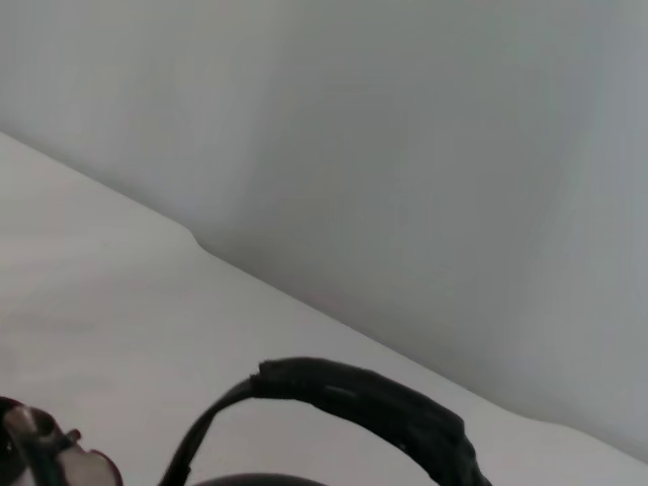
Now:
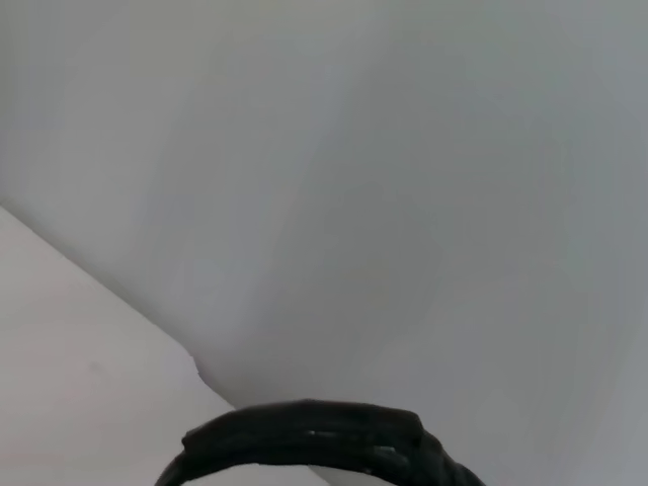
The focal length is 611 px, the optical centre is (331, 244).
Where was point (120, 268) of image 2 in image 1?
[113, 165]
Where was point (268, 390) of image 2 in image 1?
[264, 251]
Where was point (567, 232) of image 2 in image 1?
[510, 50]
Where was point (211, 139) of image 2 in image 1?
[175, 22]
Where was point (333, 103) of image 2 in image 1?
out of view
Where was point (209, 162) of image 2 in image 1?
[177, 46]
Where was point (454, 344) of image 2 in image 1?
[421, 176]
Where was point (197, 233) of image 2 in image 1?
[178, 118]
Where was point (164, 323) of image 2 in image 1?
[162, 209]
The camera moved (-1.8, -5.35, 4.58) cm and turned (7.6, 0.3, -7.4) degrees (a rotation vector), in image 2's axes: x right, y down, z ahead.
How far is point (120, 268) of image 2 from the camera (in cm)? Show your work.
Match in image 1: (113, 165)
Lens distortion: small
Without the rotation = (113, 165) rotated by (-7.6, -0.3, 7.4) degrees = (119, 219)
Shift in y = 219 − 268 = -49 px
Pixels from centre = 219 − 244 = -25 px
Depth = (focal length × move down − pixels from centre × move ahead) / shift = (611 × (-5.35) − (-25) × 4.58) / (-49) = (-3268.85 − (-114.5)) / (-49) = -3154.35 / (-49) = 64.4 cm
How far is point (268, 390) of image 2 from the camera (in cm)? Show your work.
Match in image 1: (264, 251)
Lens distortion: small
Without the rotation = (264, 251) rotated by (-7.6, -0.3, 7.4) degrees = (255, 323)
Shift in y = 323 − 390 = -67 px
Pixels from centre = 323 − 244 = 79 px
Depth = (focal length × move down − pixels from centre × move ahead) / shift = (611 × (-5.35) − 79 × 4.58) / (-67) = (-3268.85 − 361.82) / (-67) = -3630.67 / (-67) = 54.2 cm
